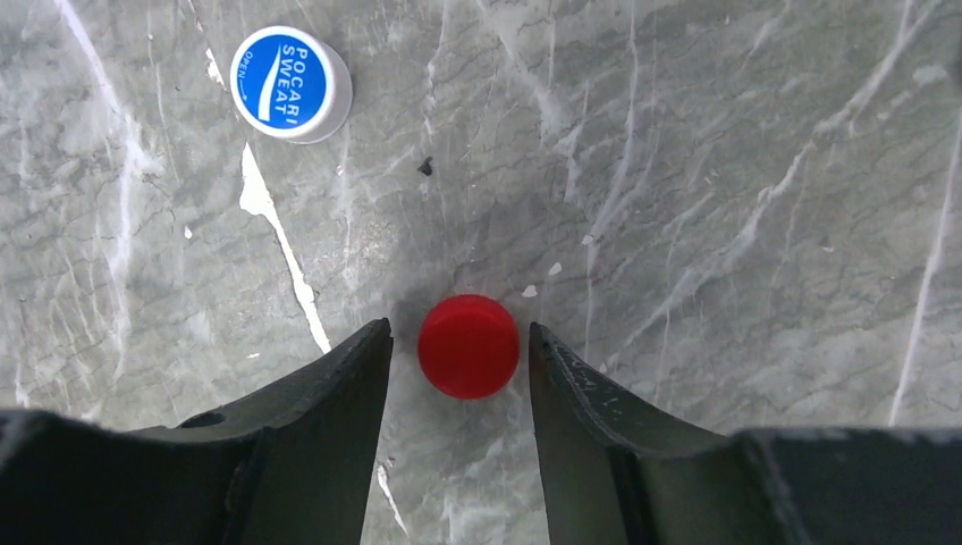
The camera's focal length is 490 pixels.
- Does the red cap stretch wider than 7.1cm? Yes or no?
= no
- Roughly how far is the table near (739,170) from the red cap near (467,346) in the actual scene (cm)? Leave out the unit.
= 9.8
